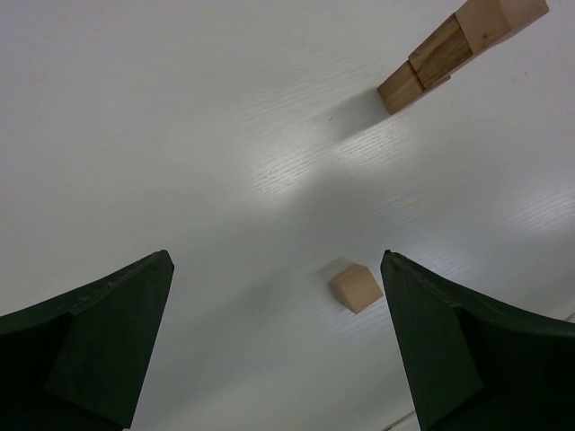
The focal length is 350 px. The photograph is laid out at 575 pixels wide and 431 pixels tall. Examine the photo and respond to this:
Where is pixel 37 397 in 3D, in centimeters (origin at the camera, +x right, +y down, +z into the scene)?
(-5.2, 3.7, 7.2)

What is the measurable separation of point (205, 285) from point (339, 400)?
0.159 meters

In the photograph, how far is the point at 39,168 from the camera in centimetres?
28.2

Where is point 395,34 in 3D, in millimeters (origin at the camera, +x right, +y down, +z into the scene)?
(102, -177, 341)

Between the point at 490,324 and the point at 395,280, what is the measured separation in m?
0.060

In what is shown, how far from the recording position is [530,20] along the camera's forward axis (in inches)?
7.52

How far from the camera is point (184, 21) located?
1.006 feet

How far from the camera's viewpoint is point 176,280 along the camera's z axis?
296 millimetres

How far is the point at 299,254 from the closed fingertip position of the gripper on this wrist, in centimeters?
16.8

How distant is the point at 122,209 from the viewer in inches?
11.46

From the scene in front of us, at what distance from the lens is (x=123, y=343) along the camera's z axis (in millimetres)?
108

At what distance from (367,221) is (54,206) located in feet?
0.878

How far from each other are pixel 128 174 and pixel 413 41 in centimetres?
29.6

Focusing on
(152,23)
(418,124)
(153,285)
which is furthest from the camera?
(418,124)

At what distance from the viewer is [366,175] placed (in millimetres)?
330

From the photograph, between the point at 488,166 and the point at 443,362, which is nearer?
the point at 443,362

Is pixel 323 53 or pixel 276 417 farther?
pixel 323 53

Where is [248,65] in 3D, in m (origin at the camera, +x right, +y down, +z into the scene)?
(-0.038, -0.136, 0.315)

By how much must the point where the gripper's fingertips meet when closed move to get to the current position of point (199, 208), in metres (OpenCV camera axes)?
(-0.071, -0.025, 0.153)

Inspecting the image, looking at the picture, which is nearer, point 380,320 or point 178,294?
point 178,294

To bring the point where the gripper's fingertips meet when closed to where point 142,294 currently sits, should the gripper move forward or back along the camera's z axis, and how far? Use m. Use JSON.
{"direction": "back", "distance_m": 0.028}

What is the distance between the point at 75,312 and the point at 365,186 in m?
0.279

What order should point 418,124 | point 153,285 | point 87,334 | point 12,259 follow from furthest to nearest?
point 418,124, point 12,259, point 153,285, point 87,334

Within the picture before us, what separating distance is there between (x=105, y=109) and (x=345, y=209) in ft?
0.736

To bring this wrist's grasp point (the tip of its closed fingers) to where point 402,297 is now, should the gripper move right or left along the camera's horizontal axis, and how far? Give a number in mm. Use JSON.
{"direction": "right", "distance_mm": 46}

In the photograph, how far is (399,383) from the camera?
0.328 m

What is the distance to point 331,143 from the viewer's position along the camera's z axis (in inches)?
12.82
